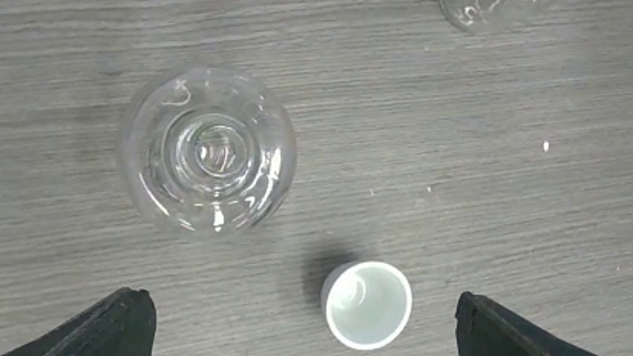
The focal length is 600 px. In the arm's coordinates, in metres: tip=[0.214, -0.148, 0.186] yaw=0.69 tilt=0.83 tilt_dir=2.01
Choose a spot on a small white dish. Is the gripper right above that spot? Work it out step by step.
Small white dish: at (365, 293)
Where the gripper would land: (219, 238)
Offset right in the picture ≈ 0.072 m
Offset up in the picture ≈ -0.029 m
Picture right, in the arm's axes = (cos(yaw), sin(yaw)) = (cos(0.69), sin(0.69)) = (0.771, 0.637)
Picture up, in the arm's axes = (-sin(yaw), cos(yaw)) = (-0.637, 0.771)
Move = offset right × picture right + offset up × picture up = 0.072 × (0.771, 0.637) + (-0.029) × (-0.637, 0.771) = (0.074, 0.024) m
Goal = tip + move = (0.214, -0.148) + (0.074, 0.024) = (0.288, -0.124) m
Distance to move = √(0.074² + 0.024²) = 0.078 m
Lined up (within 0.02 m)? 0.078 ≥ 0.02, so no
